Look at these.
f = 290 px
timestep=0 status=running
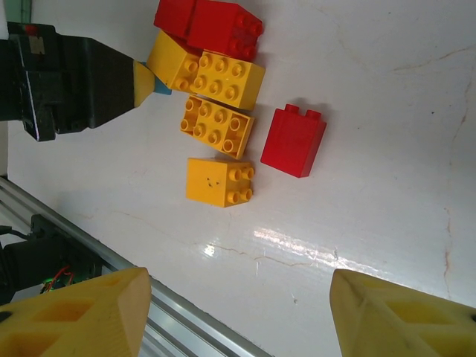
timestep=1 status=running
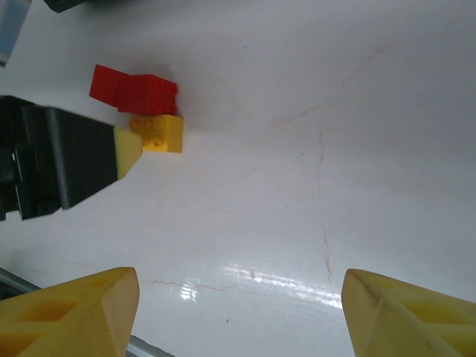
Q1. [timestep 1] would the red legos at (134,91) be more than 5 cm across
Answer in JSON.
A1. {"result": false}

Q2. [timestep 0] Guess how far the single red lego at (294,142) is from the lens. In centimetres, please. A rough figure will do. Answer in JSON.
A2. {"result_cm": 19}

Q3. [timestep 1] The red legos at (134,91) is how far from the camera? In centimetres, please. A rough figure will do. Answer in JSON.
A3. {"result_cm": 25}

